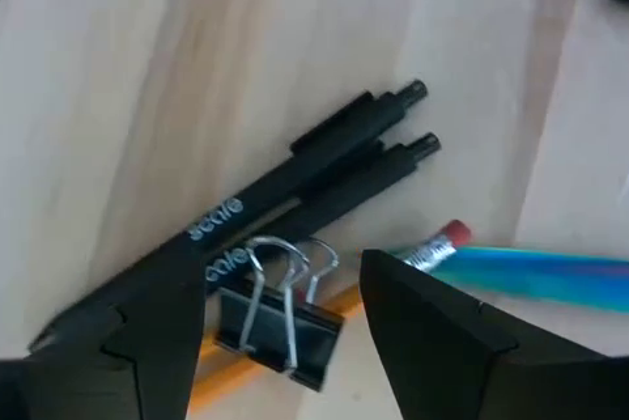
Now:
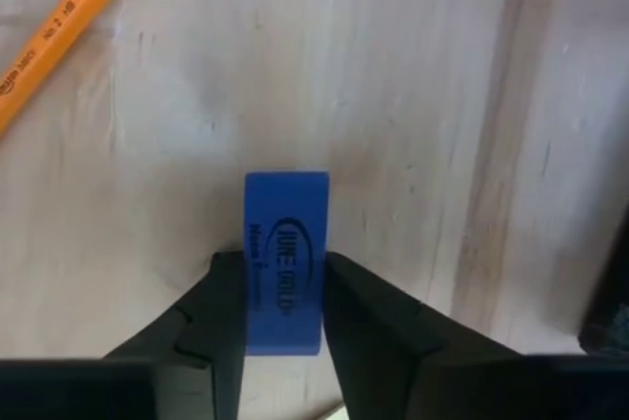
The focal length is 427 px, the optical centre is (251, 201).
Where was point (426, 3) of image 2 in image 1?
out of view
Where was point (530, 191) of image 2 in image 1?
out of view
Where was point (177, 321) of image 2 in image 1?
on the gripper
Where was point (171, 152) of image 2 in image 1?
out of view
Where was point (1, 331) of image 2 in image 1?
out of view
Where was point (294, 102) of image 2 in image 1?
out of view
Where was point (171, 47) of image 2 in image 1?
out of view
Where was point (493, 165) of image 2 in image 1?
out of view
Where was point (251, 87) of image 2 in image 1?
out of view
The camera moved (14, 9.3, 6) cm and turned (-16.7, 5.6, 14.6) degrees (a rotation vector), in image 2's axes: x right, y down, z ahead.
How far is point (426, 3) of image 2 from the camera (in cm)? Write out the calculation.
Match in image 1: out of view, so can't triangulate
Depth ≈ 8.9 cm
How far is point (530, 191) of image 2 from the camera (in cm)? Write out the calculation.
Match in image 1: out of view, so can't triangulate
Depth ≈ 9.8 cm
